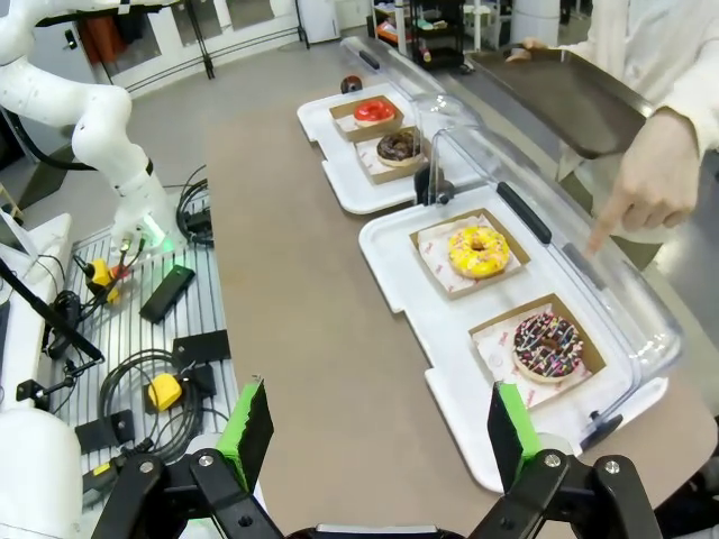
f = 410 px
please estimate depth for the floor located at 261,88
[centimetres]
about 298.4 centimetres
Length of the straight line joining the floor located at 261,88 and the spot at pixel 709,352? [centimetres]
about 342.9 centimetres
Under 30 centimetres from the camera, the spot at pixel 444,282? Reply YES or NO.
NO
